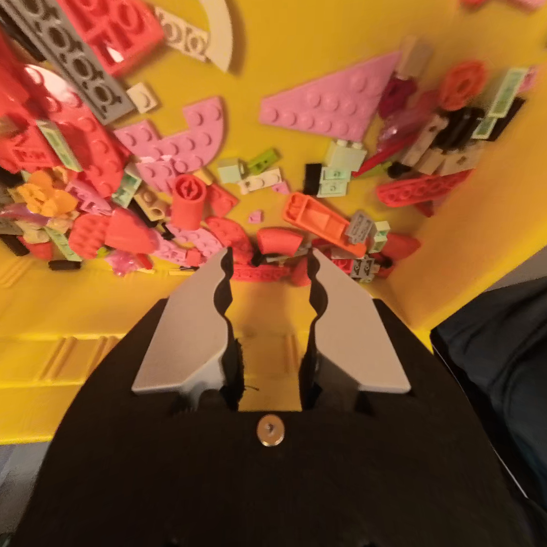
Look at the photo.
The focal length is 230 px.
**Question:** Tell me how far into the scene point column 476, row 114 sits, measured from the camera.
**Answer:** about 9.9 centimeters

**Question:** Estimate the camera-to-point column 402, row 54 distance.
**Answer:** about 8.5 centimeters

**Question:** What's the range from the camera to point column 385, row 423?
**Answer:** about 5.5 centimeters

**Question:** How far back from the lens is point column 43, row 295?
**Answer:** about 15.0 centimeters

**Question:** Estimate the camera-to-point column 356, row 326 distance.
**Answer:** about 8.1 centimeters

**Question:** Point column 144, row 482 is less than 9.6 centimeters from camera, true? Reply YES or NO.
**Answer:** YES

